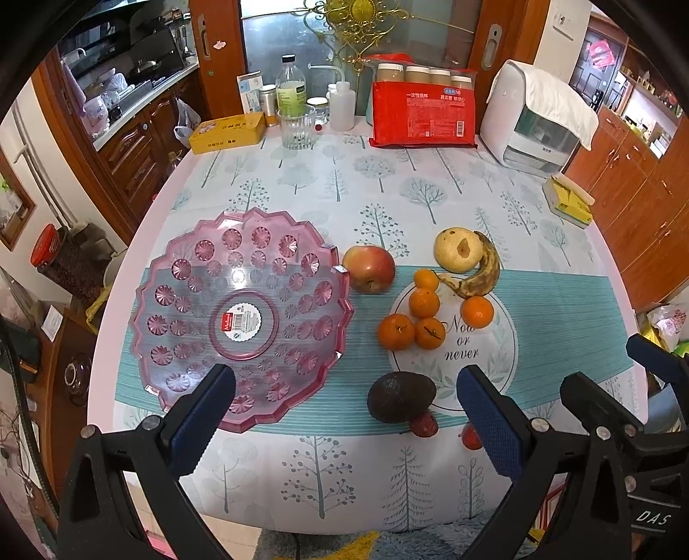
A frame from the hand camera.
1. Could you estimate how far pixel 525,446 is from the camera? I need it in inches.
2.2 in
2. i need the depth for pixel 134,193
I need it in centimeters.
103.0 cm
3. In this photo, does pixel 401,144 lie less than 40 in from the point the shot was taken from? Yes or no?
Yes
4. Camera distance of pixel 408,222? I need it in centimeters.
42.5 cm
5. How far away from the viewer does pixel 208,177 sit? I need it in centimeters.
47.7 cm
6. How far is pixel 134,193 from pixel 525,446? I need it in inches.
64.6 in
